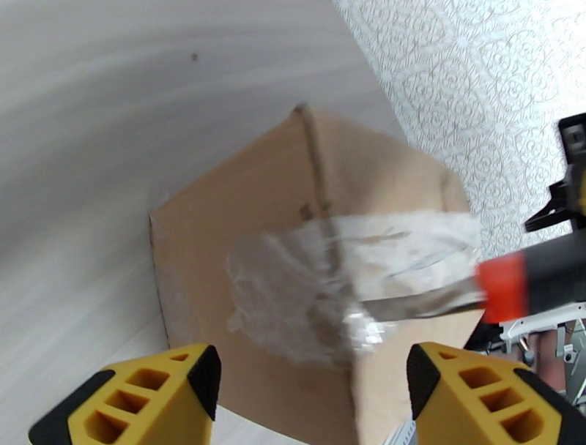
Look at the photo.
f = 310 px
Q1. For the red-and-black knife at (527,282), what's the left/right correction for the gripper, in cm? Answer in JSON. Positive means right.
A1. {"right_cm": 5.5}

